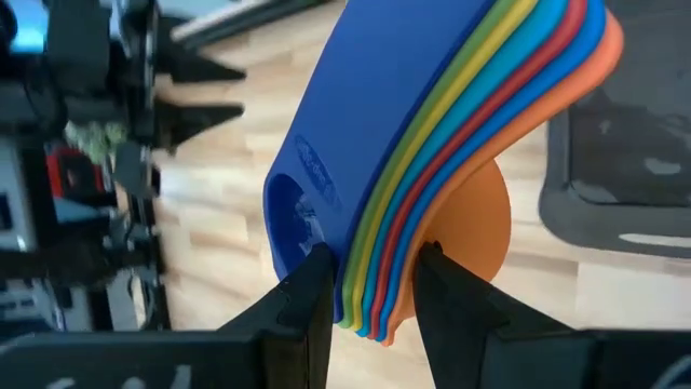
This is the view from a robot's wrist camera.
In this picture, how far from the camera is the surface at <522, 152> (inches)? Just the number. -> 11.3
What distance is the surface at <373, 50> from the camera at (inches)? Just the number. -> 3.2
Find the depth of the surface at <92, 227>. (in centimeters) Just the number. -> 91.4
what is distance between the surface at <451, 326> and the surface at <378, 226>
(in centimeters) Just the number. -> 3.1
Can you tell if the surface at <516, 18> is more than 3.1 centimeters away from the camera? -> yes
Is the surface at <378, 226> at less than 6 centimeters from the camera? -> no
